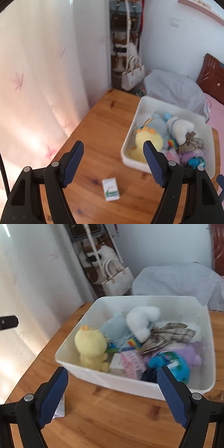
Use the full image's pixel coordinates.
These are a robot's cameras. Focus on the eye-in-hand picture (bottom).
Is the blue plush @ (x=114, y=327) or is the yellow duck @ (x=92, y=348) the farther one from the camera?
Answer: The blue plush.
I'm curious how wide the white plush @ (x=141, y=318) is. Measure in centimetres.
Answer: 5.2 centimetres.
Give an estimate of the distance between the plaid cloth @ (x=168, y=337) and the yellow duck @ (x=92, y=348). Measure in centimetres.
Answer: 14.9 centimetres.
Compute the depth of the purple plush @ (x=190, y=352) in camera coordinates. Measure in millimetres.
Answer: 227 millimetres.
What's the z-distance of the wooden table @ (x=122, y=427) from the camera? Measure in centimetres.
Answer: 21.9 centimetres.
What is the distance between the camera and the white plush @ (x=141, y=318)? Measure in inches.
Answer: 11.0 inches.
